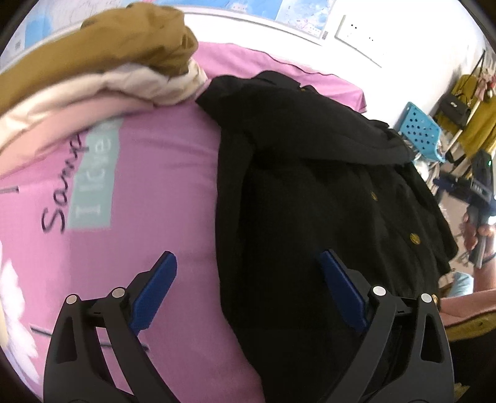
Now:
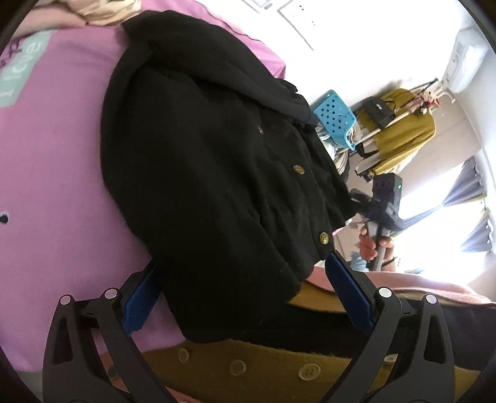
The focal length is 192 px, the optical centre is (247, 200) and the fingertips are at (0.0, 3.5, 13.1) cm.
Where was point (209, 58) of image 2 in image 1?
[316, 137]
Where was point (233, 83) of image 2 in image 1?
[343, 156]
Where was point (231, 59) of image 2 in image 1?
[335, 129]
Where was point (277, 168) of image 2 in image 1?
[397, 245]
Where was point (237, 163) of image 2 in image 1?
[369, 259]
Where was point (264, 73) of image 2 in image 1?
[363, 127]
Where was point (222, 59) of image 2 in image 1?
[327, 133]
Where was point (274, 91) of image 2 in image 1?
[375, 143]
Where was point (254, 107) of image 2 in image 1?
[363, 171]
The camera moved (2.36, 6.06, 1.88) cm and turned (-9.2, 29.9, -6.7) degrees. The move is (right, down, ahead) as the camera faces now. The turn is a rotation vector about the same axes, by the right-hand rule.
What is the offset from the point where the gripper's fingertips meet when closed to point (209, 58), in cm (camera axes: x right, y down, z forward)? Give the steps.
Same point in image 1: (316, 137)
Lens distortion: too large to triangulate
Depth ≈ 16.3 cm
Right of the camera ≈ -4.2 cm
Down from the camera ≈ -15.4 cm
From the fingertips = (right, down, depth) - fingertips = (-4.2, -15.4, 16.3) - (0.0, 3.5, 13.1) = (-4.2, -18.9, 3.2) cm
Would the fingertips close on that exact spot? no
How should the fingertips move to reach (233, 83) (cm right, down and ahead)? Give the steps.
Same point in image 1: (343, 156)
Lens distortion: too large to triangulate
Depth ≈ 19.8 cm
Right of the camera ≈ -1.7 cm
Down from the camera ≈ -13.8 cm
From the fingertips = (right, down, depth) - fingertips = (-1.7, -13.8, 19.8) - (0.0, 3.5, 13.1) = (-1.7, -17.3, 6.7) cm
Would the fingertips close on that exact spot? no
